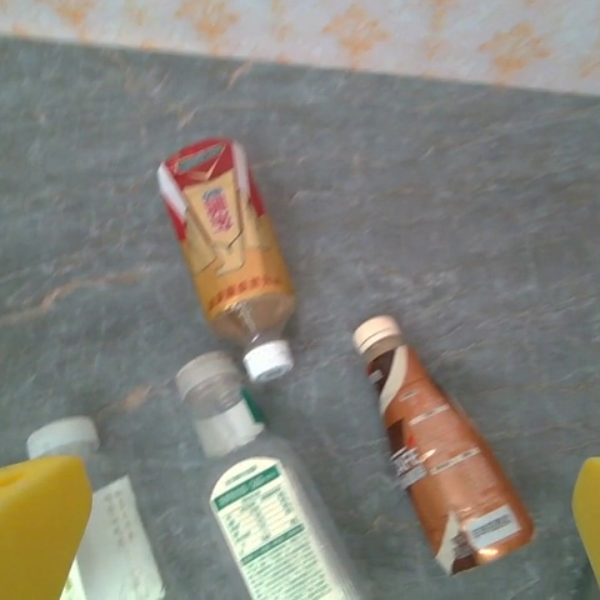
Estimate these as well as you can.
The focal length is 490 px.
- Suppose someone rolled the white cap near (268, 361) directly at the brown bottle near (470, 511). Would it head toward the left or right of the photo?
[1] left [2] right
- 2
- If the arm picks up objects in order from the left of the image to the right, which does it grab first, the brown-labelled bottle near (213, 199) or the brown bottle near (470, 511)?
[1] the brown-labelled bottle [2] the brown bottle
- 1
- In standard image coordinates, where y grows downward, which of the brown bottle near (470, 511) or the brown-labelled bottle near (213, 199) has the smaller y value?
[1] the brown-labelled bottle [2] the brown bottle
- 1
